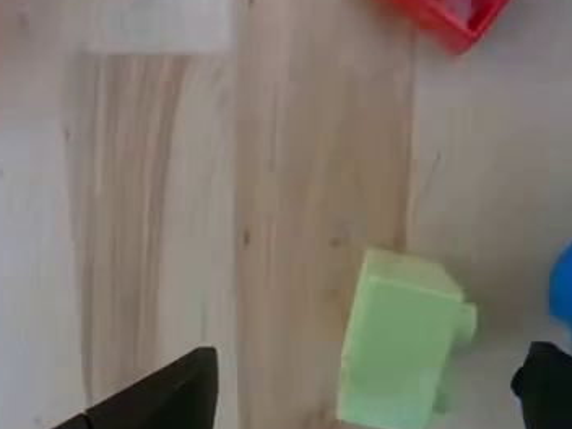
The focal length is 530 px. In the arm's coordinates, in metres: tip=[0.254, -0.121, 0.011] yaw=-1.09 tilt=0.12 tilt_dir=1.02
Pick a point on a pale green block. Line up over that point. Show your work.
Pale green block: pixel (415, 320)
Spot straight below the gripper: (368, 366)
Error right in the image ≈ 0.008 m
Error up in the image ≈ 0.011 m
Image right, in the arm's axes = (cos(yaw), sin(yaw)) = (cos(-1.09), sin(-1.09)) = (0.462, -0.887)
Image up, in the arm's axes = (-sin(yaw), cos(yaw)) = (0.887, 0.462)
Move = error right × image right + error up × image up = 0.008 × (0.462, -0.887) + 0.011 × (0.887, 0.462) = (0.013, -0.002) m
New position = tip + move = (0.254, -0.121) + (0.013, -0.002) = (0.267, -0.123) m
Distance to move = √(0.013² + (-0.002)²) = 0.013 m
Lined up before the move (within 0.02 m)? 0.013 < 0.02, so yes
